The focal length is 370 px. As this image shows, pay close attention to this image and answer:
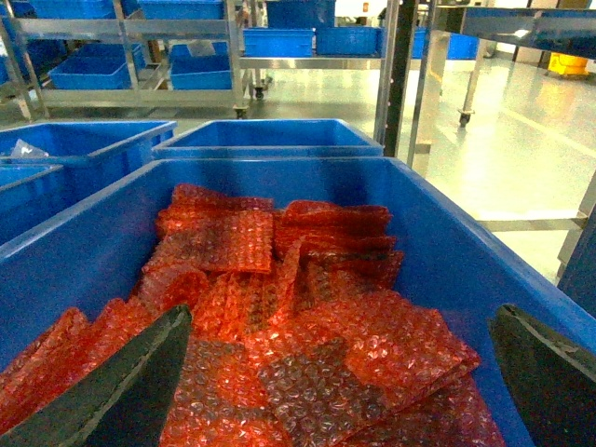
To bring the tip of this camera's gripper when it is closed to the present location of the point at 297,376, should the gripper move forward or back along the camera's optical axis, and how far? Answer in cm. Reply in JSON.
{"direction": "forward", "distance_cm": 14.6}

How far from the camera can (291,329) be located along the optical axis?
291 millimetres

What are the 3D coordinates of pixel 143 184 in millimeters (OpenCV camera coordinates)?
(-196, -57, 452)

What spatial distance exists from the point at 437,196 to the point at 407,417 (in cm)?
21.7

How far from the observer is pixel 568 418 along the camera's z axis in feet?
0.250

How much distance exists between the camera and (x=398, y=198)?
0.475 meters

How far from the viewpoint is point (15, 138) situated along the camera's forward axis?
33.26 inches

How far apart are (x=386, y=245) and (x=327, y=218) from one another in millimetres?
79

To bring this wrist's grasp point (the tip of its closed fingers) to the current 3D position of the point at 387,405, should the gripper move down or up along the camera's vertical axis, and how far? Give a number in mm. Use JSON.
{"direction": "down", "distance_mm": 84}

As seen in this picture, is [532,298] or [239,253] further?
[239,253]

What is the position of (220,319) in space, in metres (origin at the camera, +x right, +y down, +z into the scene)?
(-0.071, 0.074, 0.311)

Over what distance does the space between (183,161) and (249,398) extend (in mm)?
378

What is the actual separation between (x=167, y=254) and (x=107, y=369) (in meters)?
0.360

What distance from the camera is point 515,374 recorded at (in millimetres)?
91

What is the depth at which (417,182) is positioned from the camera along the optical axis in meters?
0.422

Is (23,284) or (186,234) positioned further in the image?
(186,234)

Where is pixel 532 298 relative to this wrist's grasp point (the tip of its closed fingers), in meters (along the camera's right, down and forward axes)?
(0.117, 0.014, 0.104)

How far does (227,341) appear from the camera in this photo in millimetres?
291

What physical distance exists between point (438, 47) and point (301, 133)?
0.394 metres

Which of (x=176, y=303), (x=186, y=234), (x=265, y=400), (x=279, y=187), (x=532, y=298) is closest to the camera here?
(x=532, y=298)

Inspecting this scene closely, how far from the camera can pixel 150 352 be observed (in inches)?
3.03

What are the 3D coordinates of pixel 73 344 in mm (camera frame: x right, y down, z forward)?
(-156, 76, 249)

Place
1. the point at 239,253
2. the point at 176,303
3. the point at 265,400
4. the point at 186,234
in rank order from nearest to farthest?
1. the point at 265,400
2. the point at 176,303
3. the point at 239,253
4. the point at 186,234

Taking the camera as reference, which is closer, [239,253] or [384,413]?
[384,413]

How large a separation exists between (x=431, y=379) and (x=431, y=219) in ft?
0.560

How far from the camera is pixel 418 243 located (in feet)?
1.299

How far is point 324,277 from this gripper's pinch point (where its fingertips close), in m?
0.315
